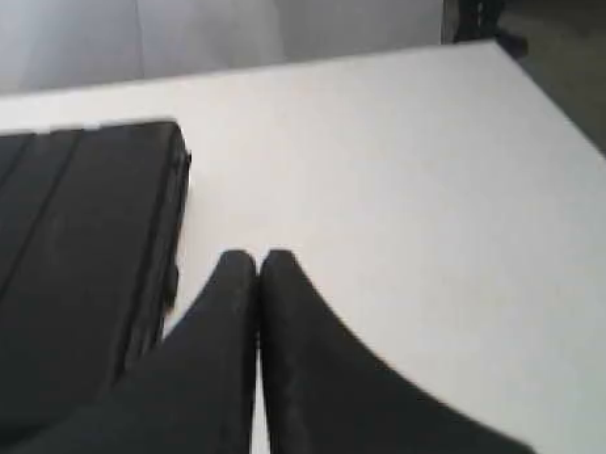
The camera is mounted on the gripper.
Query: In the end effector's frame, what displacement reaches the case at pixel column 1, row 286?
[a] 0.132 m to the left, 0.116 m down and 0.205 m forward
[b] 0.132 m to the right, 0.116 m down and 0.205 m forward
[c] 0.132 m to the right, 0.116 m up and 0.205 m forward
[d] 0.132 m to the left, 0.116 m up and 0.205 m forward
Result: [a] 0.132 m to the left, 0.116 m down and 0.205 m forward
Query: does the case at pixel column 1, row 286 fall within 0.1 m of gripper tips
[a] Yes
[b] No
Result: [b] No
